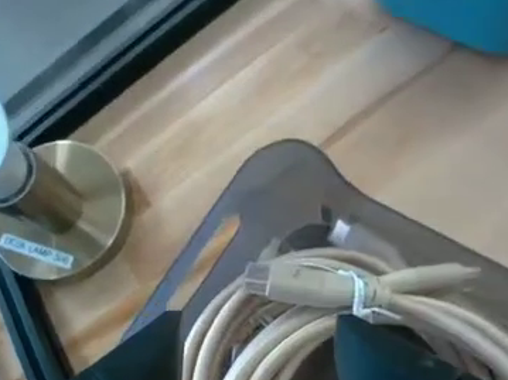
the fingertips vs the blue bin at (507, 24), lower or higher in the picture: Lower.
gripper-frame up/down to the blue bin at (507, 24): Up by 8.5 cm.
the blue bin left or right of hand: Right.
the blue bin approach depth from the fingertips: 15.4 cm.
